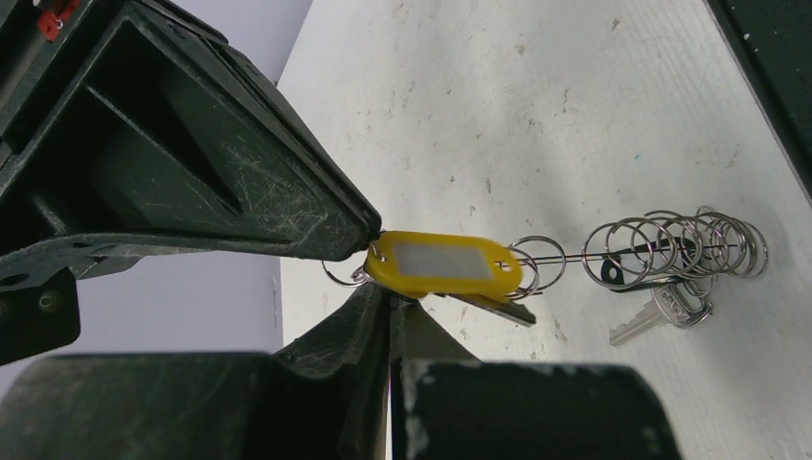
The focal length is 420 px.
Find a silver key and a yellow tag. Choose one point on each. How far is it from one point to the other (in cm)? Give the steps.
Silver key: pixel (666, 310), depth: about 19.5 cm
Yellow tag: pixel (418, 263), depth: about 11.5 cm
Difference in the image plane: about 12.4 cm
Depth difference = 19.5 - 11.5 = 8.0 cm
Total distance = sqrt(difference in the image plane^2 + depth difference^2) = sqrt(12.4^2 + 8.0^2) = 14.8 cm
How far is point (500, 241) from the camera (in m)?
0.292
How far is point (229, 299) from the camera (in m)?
0.747
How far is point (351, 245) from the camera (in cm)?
10.9
